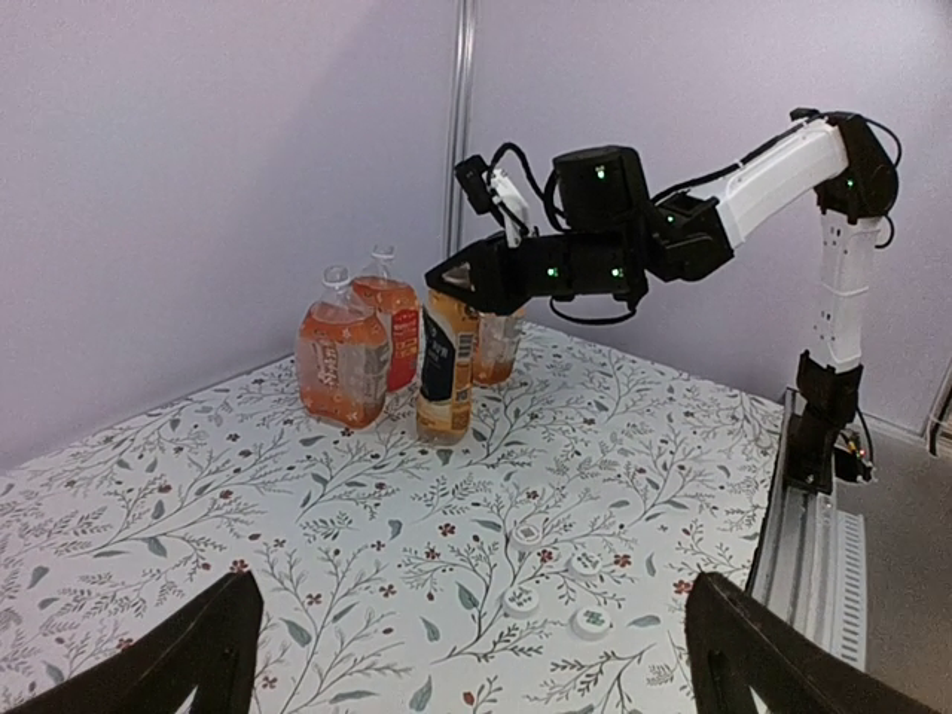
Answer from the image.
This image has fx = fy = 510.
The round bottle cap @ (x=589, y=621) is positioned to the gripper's right.
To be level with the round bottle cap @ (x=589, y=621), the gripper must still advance 169 mm.
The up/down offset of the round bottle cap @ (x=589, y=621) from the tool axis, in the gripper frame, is 261 mm down.
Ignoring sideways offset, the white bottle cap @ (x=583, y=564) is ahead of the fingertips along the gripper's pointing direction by 229 mm.
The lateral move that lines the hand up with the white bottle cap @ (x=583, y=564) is 97 mm right.
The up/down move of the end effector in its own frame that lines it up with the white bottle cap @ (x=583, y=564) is 259 mm down.
